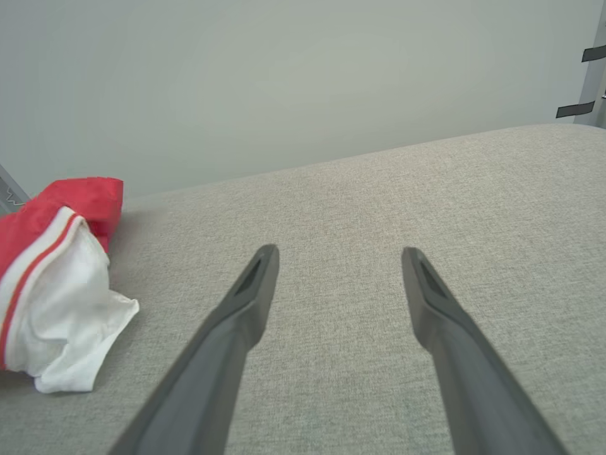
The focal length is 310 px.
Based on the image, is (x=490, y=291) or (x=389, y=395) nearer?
(x=389, y=395)

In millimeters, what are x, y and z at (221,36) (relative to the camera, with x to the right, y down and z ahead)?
(-128, -303, 497)

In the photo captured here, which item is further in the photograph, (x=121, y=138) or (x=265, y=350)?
(x=121, y=138)

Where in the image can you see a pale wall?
(303,76)

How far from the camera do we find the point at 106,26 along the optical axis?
50.3 cm

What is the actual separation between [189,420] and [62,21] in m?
0.683

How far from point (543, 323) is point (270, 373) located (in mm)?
152

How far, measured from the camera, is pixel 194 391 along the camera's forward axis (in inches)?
2.39

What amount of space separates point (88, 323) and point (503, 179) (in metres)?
0.345

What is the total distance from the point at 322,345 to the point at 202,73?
51.9cm

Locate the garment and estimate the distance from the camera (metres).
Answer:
(20,284), 0.192 metres

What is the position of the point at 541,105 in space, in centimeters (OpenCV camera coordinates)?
(42.8, -22.0, 51.2)

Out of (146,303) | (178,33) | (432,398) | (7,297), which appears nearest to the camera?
(432,398)

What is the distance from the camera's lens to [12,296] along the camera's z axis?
0.190 meters

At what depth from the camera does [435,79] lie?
505 mm

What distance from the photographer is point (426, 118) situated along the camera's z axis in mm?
547

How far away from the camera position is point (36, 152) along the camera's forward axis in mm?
669

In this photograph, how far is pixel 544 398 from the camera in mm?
130

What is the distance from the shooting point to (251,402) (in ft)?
0.541
